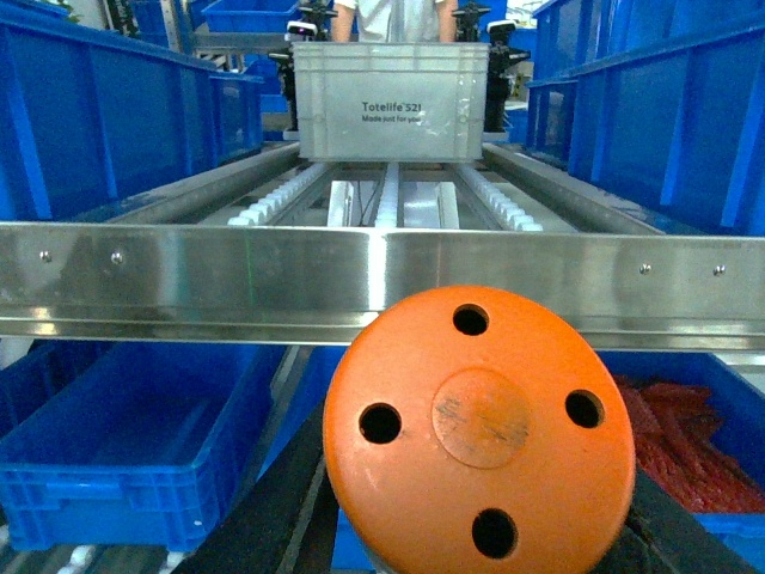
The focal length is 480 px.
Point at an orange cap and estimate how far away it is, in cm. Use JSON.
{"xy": [479, 447], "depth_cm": 6.4}
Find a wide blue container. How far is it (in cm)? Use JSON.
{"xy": [182, 437], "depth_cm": 95.3}
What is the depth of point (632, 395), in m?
0.936
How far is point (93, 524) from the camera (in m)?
0.699
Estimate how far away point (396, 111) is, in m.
0.949
